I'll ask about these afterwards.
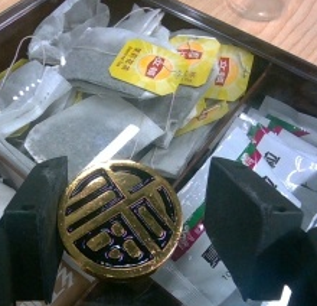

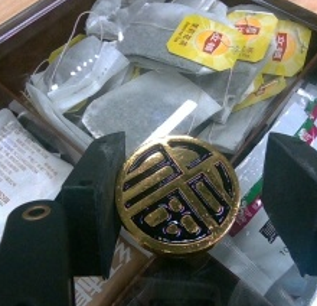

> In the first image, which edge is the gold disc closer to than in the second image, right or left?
left
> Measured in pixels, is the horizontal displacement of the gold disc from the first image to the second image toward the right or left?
right
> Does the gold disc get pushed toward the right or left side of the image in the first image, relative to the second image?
left
